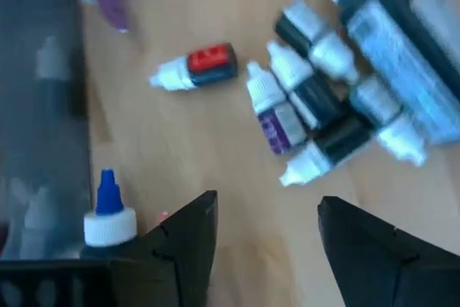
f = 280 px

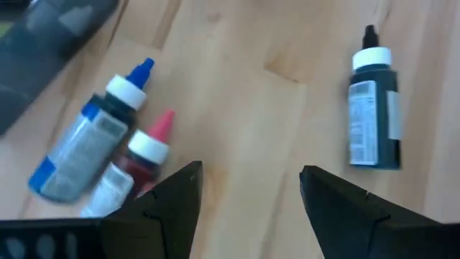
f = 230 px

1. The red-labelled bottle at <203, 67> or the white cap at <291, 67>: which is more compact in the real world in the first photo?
The white cap
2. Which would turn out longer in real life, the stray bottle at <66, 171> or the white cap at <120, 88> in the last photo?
The stray bottle
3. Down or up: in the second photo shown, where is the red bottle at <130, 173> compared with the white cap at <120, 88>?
Down
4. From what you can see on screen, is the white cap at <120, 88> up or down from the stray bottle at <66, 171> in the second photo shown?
Up
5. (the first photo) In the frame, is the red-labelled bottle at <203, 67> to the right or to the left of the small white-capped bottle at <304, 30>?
Left
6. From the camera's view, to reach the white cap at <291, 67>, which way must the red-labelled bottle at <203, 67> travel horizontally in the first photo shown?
Right
